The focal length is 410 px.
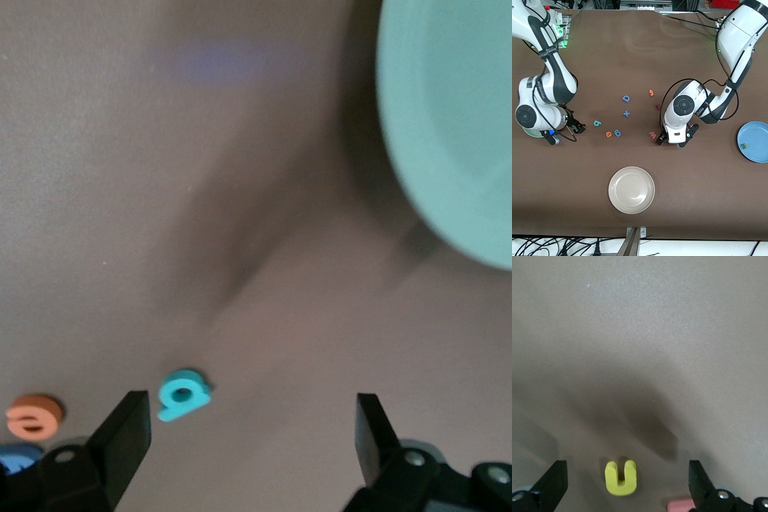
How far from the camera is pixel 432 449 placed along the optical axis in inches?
11.10

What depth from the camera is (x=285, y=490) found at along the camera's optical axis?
0.944ft

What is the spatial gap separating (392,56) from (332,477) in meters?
0.27

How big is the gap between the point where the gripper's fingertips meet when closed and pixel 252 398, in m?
0.09

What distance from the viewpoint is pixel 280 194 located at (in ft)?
0.63

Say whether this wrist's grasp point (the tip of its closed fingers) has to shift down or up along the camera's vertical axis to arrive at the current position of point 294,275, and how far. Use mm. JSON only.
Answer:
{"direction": "up", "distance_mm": 50}

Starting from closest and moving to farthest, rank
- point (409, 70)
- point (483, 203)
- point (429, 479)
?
point (429, 479)
point (409, 70)
point (483, 203)

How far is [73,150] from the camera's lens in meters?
0.18

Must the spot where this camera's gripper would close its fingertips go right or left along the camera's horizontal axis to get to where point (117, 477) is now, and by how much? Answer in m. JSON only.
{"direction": "left", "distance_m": 0.042}

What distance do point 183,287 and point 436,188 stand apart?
0.424 ft

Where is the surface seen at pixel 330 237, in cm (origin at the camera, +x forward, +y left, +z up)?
(20.3, -3.7, 0.9)

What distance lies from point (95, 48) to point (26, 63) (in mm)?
27

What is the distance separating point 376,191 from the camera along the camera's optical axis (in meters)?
0.19

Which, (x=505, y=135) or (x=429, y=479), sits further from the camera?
(x=505, y=135)

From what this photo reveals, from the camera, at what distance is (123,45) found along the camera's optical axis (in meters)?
0.16

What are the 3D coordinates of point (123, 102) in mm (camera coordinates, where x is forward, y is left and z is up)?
(171, 54, 63)

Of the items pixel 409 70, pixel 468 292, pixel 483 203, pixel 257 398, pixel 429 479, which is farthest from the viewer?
pixel 257 398

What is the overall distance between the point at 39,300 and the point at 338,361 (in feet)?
0.53

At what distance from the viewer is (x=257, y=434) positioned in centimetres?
26.1

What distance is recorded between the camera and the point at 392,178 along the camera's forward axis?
0.19 meters

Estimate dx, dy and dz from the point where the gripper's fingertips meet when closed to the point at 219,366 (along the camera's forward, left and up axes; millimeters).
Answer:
(70, 20, -2)

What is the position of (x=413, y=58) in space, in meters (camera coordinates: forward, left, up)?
(0.161, -0.063, 0.080)

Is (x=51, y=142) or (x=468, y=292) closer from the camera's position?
(x=51, y=142)

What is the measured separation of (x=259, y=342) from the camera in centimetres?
22.9

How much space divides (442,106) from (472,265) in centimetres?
9.1

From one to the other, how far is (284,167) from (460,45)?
8.8 cm
